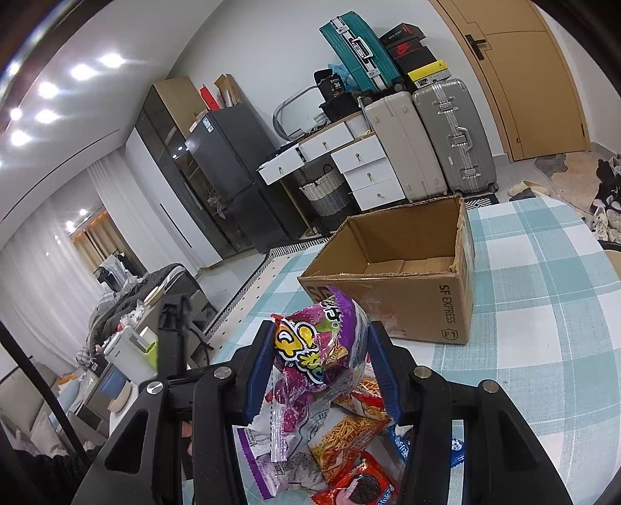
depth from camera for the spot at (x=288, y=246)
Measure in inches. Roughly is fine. around 94 inches
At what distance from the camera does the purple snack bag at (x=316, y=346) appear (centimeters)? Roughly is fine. around 11 centimeters
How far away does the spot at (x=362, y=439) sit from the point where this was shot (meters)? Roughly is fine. around 0.18 meters
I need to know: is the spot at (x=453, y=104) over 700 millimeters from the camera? yes
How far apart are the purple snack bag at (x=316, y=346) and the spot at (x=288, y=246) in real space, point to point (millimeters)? around 2314 millimeters
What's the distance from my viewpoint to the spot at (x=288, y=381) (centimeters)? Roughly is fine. around 10 centimeters
